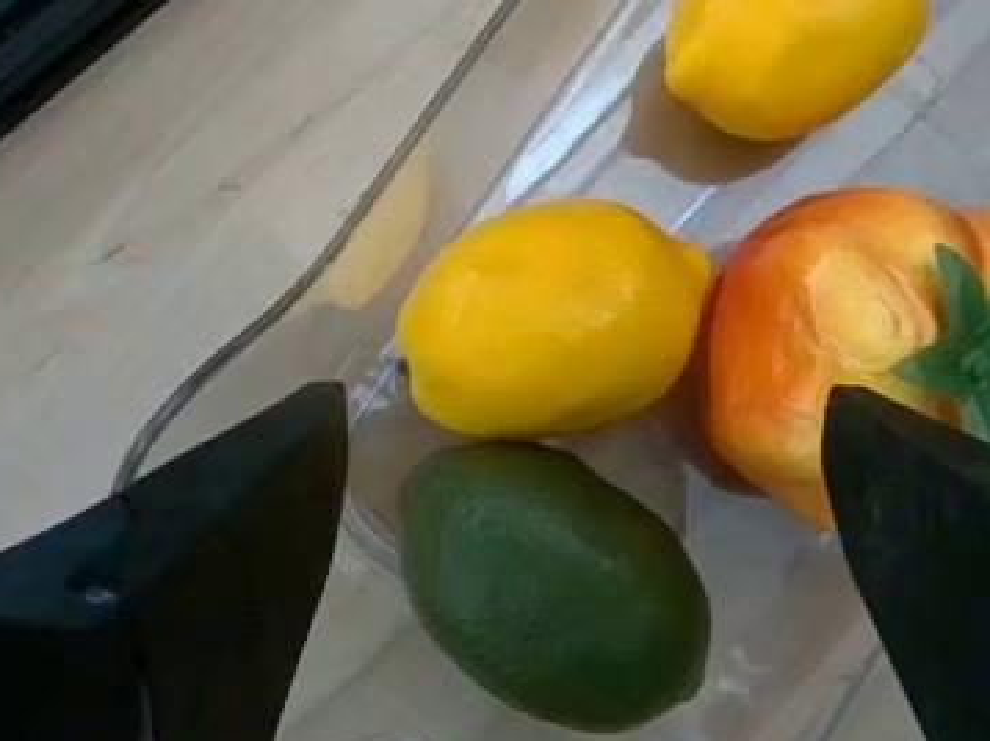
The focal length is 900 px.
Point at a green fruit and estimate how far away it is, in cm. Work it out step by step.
Position in the image: (557, 601)
Endpoints: (404, 483), (696, 691)
Size in the image = √((696 − 404)² + (691 − 483)²) = 359 px
Physical size ≈ 8.0 cm
Distance = focal length × physical size ÷ size in the image = 900 × 8.0 ÷ 359 = 20.1 cm
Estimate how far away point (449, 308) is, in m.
0.19
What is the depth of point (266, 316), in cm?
23.2
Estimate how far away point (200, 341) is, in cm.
23.1
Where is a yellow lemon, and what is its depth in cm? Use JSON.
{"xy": [797, 17], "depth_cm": 19.9}
